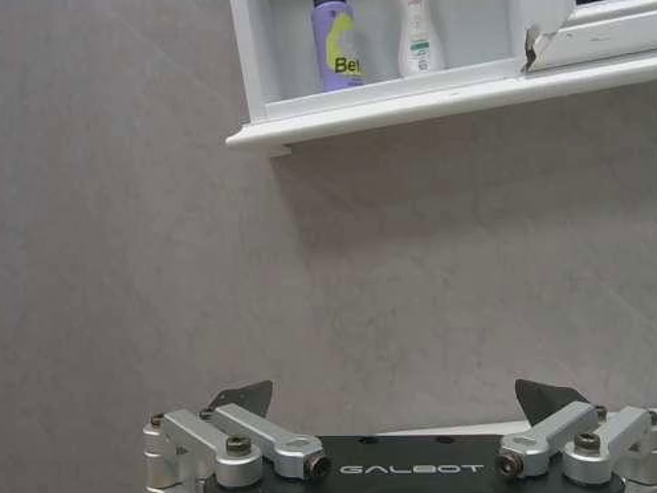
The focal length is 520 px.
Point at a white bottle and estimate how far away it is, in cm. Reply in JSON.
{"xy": [420, 52], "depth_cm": 53.9}
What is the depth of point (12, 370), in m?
0.731
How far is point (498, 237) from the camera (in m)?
0.610
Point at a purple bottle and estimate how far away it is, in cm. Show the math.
Position in the image: (341, 68)
Opposite edges: (316, 35), (352, 29)
Span in the image = sqrt((352 - 316)^2 + (35 - 29)^2) = 36 px
Physical span ≈ 3.8 cm
Depth = focal length * physical span / span in the image = 520 * 3.8 / 36 = 54.9 cm
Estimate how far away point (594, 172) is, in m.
0.585
